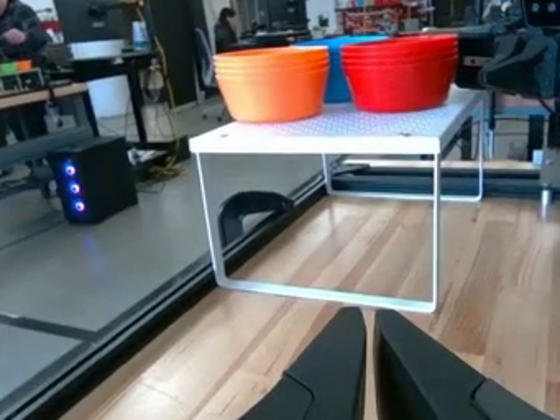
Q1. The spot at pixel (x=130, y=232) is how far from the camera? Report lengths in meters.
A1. 3.031 meters

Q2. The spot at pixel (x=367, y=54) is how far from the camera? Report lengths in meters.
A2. 0.489 meters

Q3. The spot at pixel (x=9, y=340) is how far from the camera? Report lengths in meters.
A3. 2.117 meters

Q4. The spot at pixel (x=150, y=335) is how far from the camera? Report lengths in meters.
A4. 0.464 meters

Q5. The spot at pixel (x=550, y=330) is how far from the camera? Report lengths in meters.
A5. 0.390 meters

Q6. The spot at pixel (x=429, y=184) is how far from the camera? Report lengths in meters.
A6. 0.720 meters

